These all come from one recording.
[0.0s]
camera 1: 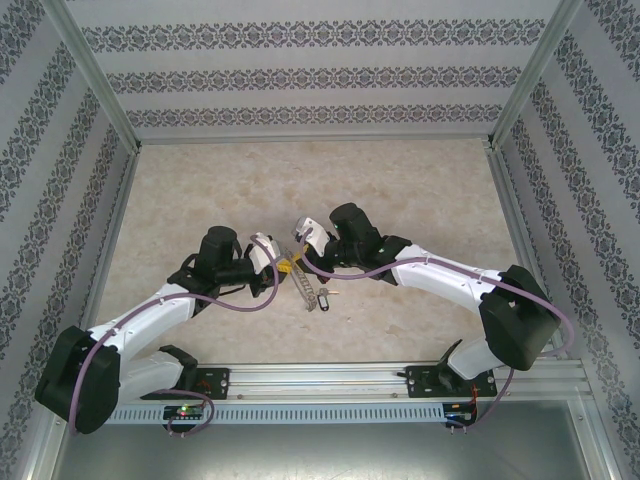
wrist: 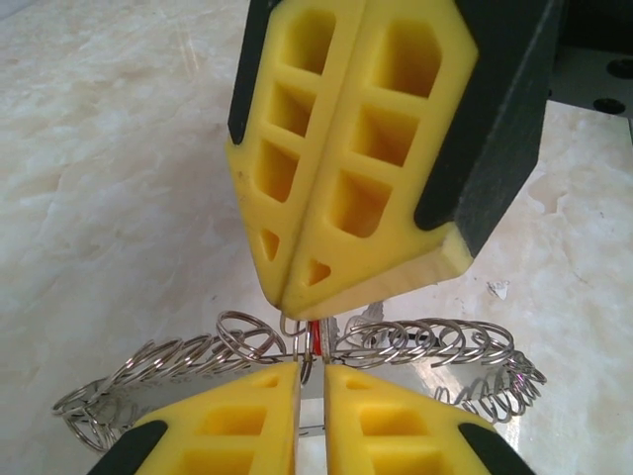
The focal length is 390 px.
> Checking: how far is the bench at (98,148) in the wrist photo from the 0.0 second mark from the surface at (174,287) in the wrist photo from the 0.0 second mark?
6.5 inches.
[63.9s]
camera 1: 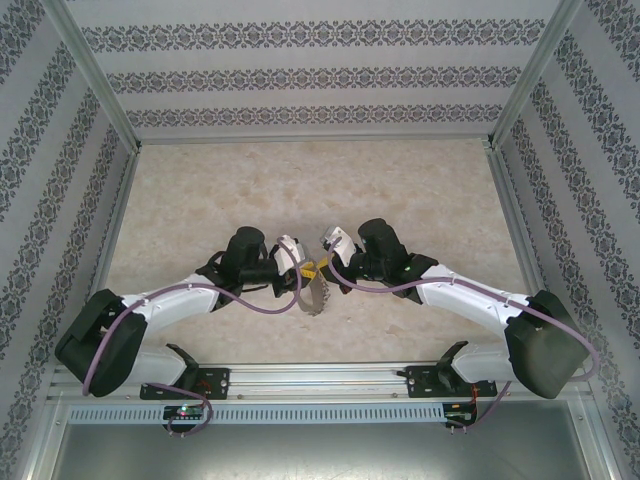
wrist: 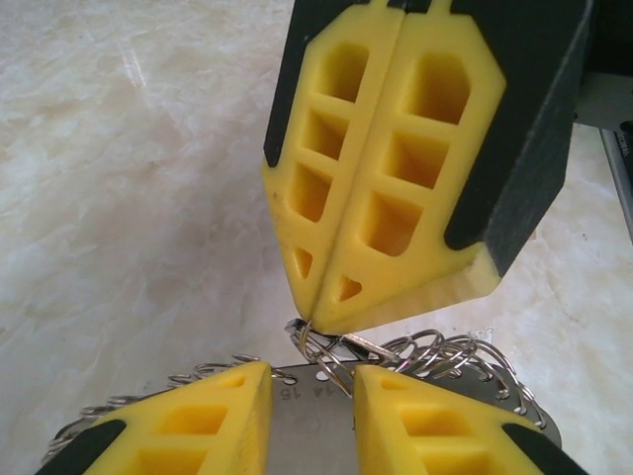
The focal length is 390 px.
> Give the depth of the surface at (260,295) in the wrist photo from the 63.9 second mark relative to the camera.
9.5 inches.
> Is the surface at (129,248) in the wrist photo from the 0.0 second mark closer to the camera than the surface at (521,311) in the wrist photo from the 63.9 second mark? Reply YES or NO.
NO.
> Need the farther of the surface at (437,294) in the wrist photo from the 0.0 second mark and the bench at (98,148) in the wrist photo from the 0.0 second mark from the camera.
The bench at (98,148) in the wrist photo from the 0.0 second mark.
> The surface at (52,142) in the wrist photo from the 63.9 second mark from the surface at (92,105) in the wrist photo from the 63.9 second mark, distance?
2.2 inches.
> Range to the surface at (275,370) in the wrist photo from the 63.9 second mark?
8.3 inches.
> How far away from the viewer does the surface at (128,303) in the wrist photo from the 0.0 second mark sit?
9.8 inches.
